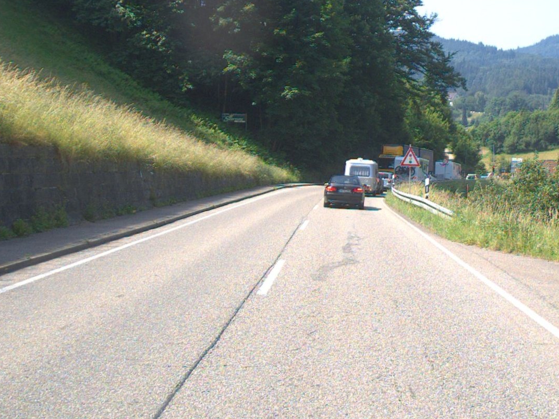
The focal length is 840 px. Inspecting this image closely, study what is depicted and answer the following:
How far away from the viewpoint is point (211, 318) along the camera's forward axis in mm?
8811

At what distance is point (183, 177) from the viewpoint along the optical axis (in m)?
35.3

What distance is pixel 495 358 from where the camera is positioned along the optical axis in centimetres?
702

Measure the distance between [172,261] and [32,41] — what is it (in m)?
54.6

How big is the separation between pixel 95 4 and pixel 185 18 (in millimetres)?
7535

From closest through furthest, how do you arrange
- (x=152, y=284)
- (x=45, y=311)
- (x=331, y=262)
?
(x=45, y=311) < (x=152, y=284) < (x=331, y=262)

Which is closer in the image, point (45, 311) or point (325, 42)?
point (45, 311)

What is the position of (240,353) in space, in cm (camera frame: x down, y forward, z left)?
(114, 714, 32)

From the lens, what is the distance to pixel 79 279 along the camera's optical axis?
1163cm

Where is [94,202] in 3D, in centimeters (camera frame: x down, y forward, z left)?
(-16, 2153, 460)

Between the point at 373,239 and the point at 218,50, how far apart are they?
56.9 metres

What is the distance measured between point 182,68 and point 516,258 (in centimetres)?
5795

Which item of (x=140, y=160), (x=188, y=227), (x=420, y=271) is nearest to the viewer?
(x=420, y=271)

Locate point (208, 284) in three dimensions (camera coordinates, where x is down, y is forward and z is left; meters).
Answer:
(0.94, 11.36, 0.94)

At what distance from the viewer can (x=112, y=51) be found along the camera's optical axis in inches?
2980

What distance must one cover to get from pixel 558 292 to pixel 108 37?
72713 mm

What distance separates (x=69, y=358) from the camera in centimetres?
697

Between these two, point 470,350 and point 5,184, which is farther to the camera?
point 5,184

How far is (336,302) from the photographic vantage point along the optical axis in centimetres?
993

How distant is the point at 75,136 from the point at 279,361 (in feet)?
51.1

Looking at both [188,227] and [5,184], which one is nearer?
[5,184]

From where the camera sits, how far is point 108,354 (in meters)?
7.08

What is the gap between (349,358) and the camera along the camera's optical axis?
271 inches
